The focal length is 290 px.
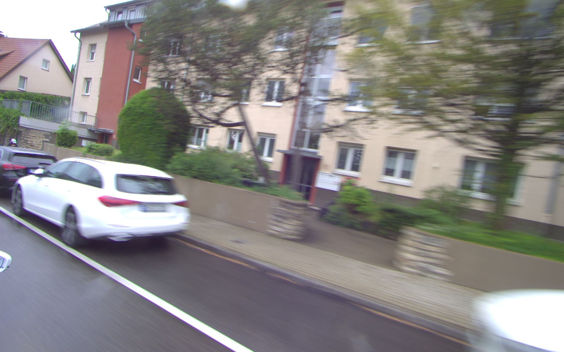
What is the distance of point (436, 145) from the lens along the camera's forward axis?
11205 millimetres

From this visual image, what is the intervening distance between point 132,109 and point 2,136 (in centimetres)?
1800

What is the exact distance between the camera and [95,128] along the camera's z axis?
20.7 metres

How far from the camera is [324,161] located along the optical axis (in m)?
13.5

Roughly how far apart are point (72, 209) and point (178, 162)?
421 centimetres

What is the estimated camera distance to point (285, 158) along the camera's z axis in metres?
14.5

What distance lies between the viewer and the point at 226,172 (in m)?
8.69

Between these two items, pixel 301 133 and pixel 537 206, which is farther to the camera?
pixel 537 206

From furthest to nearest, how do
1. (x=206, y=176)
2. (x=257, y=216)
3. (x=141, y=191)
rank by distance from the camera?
(x=206, y=176) > (x=257, y=216) > (x=141, y=191)

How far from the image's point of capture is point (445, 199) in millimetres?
9946

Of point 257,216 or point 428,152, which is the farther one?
point 428,152

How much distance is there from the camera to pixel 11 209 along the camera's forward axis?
710 cm

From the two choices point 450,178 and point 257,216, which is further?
point 450,178

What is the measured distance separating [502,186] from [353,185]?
22.3 ft

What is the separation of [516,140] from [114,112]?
21592mm

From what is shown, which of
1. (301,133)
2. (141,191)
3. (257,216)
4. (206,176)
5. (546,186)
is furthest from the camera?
(546,186)

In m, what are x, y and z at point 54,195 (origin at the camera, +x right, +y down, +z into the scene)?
(-4.16, 0.20, 5.28)

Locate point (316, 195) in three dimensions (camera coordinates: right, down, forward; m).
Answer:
(1.56, 0.53, 13.55)

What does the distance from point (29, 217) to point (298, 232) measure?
6.06 meters

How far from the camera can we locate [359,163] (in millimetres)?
12890

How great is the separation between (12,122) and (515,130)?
2462 cm

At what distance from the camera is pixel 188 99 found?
8.48 meters

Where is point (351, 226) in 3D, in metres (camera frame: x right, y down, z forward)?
(2.36, 1.42, 9.98)
